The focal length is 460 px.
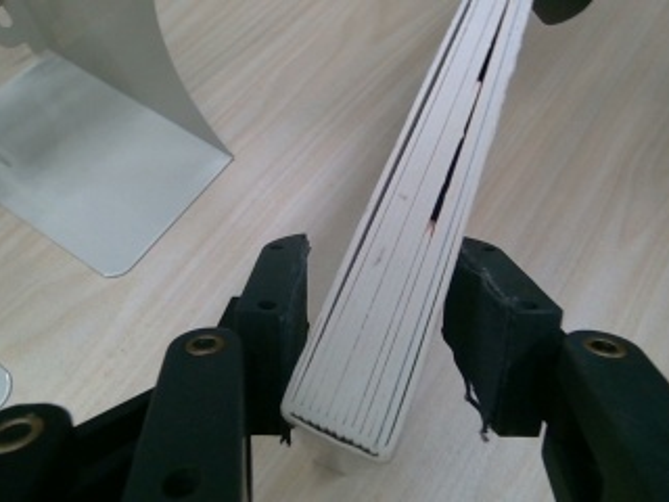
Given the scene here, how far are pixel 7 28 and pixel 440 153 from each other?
255 millimetres

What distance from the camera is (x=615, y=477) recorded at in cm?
5.3

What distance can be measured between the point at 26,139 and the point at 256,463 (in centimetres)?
20.1

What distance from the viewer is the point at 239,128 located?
245mm

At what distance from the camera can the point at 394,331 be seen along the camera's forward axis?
100 mm

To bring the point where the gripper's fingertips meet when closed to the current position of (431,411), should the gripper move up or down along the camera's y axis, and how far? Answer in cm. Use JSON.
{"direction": "down", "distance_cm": 5.8}

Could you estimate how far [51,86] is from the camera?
25.3cm

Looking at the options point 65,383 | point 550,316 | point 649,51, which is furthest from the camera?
point 649,51

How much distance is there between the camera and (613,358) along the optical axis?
0.067 m

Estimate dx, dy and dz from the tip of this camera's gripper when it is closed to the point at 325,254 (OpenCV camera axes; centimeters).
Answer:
(-1.6, -0.6, 10.0)

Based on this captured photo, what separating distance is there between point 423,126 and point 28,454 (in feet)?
0.359

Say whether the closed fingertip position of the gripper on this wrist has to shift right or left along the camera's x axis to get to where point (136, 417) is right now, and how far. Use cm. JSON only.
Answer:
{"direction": "left", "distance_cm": 4.2}

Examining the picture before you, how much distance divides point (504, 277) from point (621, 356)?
0.077 feet

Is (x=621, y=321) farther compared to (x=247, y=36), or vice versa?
(x=247, y=36)

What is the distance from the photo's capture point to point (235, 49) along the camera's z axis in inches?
10.70

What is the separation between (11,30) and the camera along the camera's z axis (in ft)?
0.798

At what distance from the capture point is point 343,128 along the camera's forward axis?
24.7 centimetres

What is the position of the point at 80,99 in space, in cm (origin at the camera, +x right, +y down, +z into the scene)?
(-13.9, -8.3, 25.0)

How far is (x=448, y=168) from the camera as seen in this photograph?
0.109m

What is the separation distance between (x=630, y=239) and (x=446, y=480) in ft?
0.489

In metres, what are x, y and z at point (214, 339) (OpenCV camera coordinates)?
(-0.019, 0.014, 0.073)

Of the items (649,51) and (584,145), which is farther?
(649,51)

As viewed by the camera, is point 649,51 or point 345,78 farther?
point 649,51

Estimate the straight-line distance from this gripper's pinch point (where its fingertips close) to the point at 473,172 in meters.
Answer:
0.038

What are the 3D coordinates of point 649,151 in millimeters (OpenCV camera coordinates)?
(175, -55, 248)

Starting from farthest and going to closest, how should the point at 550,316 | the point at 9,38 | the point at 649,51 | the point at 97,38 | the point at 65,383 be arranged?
the point at 649,51
the point at 9,38
the point at 97,38
the point at 65,383
the point at 550,316

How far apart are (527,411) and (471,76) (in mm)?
95
